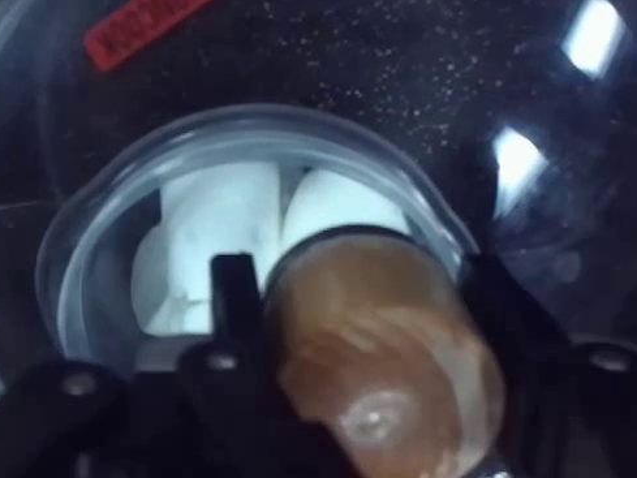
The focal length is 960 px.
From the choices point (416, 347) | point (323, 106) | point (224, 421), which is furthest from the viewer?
point (323, 106)

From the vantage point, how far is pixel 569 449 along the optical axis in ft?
0.420

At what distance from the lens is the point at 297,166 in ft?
0.597

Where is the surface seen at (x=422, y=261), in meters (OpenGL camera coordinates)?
(0.017, -0.004, -0.160)

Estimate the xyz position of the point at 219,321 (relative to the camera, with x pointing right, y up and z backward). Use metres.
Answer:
(-0.015, -0.012, -0.142)

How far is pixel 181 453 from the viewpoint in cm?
11.8

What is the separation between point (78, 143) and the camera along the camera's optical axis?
0.181 metres

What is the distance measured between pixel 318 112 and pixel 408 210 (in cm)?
2.5

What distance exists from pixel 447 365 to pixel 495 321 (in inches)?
0.63

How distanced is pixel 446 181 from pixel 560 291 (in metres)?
0.032

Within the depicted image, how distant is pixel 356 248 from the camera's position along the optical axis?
159 mm

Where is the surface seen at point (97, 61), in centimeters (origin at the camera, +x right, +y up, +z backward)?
(-4.2, 3.4, -17.6)

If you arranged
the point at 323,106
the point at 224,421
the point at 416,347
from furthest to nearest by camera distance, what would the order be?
1. the point at 323,106
2. the point at 416,347
3. the point at 224,421

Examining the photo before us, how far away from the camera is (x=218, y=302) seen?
0.484 feet

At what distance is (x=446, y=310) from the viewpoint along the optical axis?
148 mm

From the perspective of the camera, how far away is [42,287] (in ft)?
0.622

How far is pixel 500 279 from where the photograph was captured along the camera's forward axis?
0.162 m

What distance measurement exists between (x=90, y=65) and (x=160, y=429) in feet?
0.275

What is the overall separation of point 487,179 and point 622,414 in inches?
3.10

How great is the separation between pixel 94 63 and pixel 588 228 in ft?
0.325

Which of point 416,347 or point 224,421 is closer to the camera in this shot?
point 224,421
